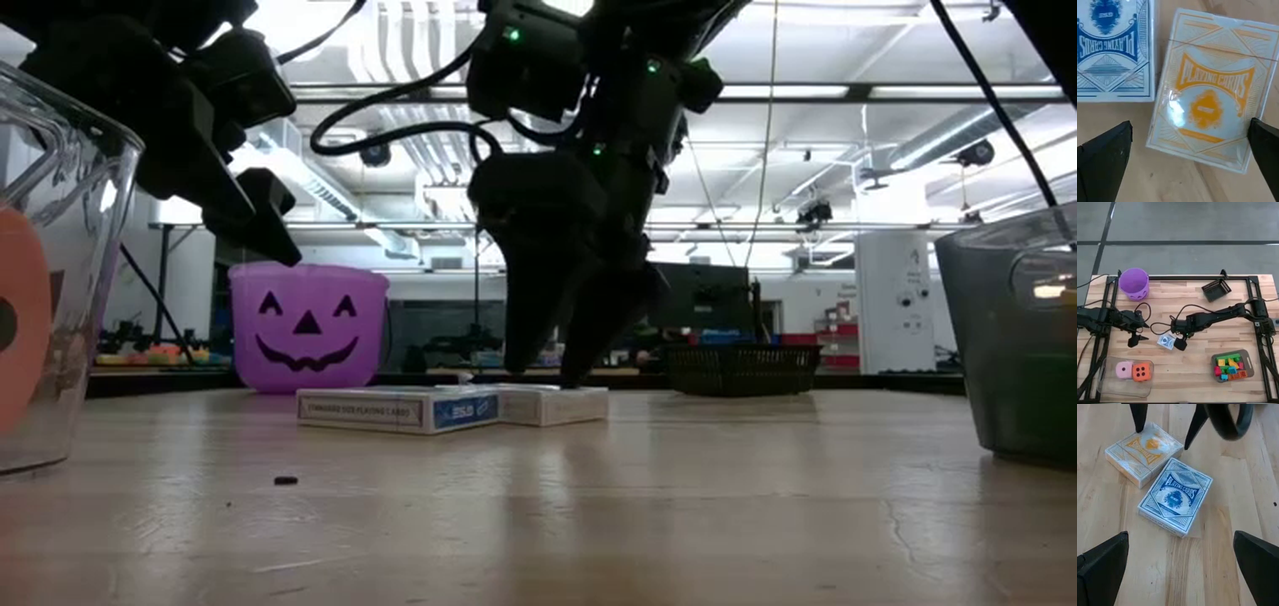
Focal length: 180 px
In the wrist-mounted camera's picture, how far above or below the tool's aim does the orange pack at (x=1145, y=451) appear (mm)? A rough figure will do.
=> up: 41
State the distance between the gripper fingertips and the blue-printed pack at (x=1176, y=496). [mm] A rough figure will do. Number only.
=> 120
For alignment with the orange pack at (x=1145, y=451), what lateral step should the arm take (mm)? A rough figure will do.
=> left: 39
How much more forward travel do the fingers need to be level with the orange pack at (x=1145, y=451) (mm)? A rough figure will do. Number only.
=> 160
